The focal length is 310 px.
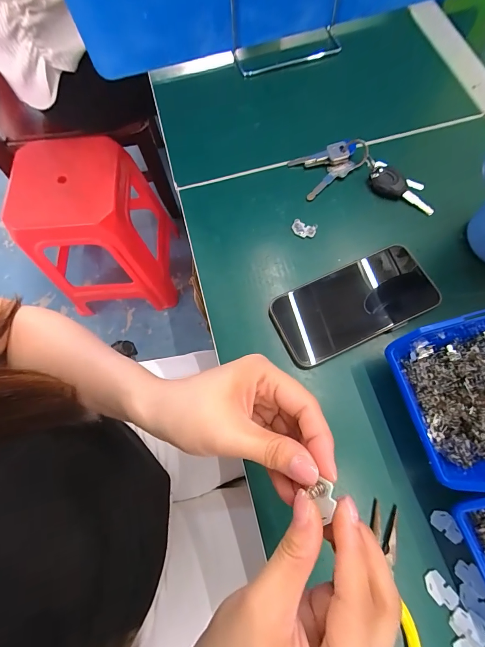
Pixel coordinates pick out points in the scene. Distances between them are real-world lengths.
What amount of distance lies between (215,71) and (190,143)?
0.329ft

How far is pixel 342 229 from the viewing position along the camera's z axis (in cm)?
37.4

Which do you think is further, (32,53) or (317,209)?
(32,53)

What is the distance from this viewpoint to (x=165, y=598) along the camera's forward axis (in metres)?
0.370

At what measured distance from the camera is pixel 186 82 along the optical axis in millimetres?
455

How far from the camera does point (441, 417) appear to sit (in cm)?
26.8

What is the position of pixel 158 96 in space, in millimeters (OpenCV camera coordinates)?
(-123, -334, 462)

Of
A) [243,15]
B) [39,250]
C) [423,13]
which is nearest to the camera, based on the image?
[243,15]

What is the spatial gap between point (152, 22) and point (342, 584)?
0.569m

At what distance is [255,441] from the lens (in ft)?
0.588

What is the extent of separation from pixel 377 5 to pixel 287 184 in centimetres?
33.7

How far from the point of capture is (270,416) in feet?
0.704

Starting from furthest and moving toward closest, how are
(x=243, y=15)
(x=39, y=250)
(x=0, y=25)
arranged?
(x=39, y=250)
(x=0, y=25)
(x=243, y=15)

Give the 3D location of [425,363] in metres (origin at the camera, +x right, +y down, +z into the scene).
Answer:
(0.163, 0.036, 0.280)

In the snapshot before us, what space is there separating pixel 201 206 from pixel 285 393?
27.2 cm

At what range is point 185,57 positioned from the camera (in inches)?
17.30

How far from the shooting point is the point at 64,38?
62.5 cm

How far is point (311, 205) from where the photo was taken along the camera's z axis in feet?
1.212

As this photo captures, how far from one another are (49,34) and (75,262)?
29.59 inches

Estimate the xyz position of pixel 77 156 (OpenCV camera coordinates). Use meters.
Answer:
(-0.420, -0.425, 0.800)

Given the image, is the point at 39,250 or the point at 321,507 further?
the point at 39,250

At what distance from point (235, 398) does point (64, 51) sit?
0.827 meters

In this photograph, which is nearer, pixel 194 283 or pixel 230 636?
pixel 230 636
